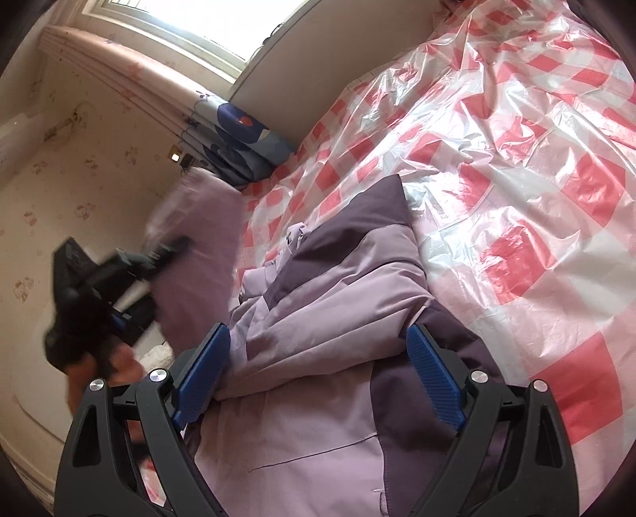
how far is the spot at pixel (443, 261) from the spot at pixel (314, 358) in real life
[1] 3.7 inches
[2] 5.5 inches
Answer: 2
how far is the spot at pixel (254, 103) from the spot at pixel (399, 335) in real life
[1] 38.0 inches
[2] 9.1 inches
[3] 4.4 inches
[4] 18.6 inches
Answer: 1
how far is the spot at pixel (451, 370) from the spot at pixel (254, 364) in real life
[1] 4.4 inches
[2] 16.0 inches
[3] 8.4 inches
Answer: 3
